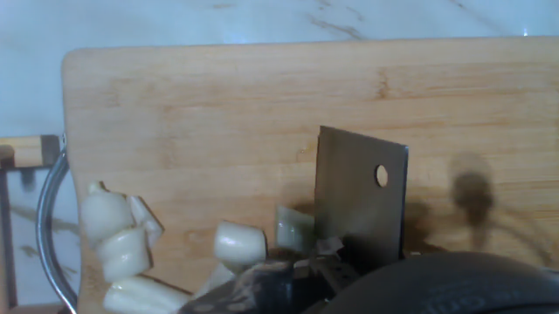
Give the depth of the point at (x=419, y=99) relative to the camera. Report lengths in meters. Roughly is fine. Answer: about 0.26 meters
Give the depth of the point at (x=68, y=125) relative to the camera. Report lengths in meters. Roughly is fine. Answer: about 0.25 meters
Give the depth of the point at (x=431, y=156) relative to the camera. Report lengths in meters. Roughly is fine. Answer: about 0.26 meters
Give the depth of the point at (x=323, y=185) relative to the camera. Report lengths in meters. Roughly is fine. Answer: about 0.23 meters
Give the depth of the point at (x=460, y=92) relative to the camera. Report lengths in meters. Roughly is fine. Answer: about 0.26 meters
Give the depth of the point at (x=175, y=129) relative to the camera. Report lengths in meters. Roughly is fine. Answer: about 0.25 meters
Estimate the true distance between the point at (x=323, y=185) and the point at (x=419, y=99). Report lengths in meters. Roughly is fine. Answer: about 0.09 meters
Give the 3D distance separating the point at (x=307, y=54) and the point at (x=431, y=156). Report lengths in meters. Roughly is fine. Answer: about 0.11 meters
